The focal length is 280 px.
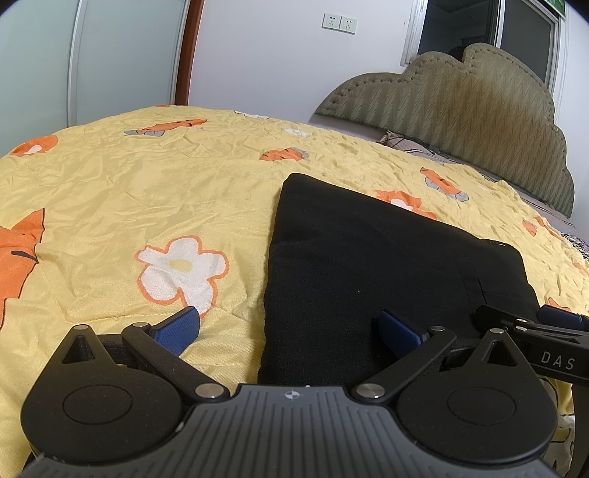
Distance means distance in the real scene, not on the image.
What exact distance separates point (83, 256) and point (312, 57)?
55.54 inches

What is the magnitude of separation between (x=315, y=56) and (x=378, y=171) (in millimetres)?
1087

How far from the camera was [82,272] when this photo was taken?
0.138m

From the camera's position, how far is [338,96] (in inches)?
47.68

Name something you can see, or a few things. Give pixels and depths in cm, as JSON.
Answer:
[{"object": "yellow quilt", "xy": [129, 199], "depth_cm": 22.6}, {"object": "black pants", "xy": [368, 265], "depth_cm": 17.6}]

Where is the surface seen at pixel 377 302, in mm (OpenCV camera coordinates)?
(49, 31, 150)

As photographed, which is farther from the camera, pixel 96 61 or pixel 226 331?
pixel 96 61

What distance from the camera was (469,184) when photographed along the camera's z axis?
61.5 cm

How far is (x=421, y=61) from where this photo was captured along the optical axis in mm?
1045

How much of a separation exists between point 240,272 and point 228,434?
134mm

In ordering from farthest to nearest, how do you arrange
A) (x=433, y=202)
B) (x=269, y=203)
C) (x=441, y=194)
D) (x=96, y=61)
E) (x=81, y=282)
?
(x=96, y=61)
(x=441, y=194)
(x=433, y=202)
(x=269, y=203)
(x=81, y=282)

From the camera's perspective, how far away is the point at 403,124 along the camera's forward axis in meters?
1.241

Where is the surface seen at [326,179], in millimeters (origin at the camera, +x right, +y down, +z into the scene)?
(48, -94, 362)

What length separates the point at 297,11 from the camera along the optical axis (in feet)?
3.311

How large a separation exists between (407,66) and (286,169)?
1238 millimetres

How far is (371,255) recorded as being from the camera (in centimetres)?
18.6

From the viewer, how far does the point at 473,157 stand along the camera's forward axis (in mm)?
1274

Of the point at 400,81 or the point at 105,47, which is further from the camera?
the point at 400,81
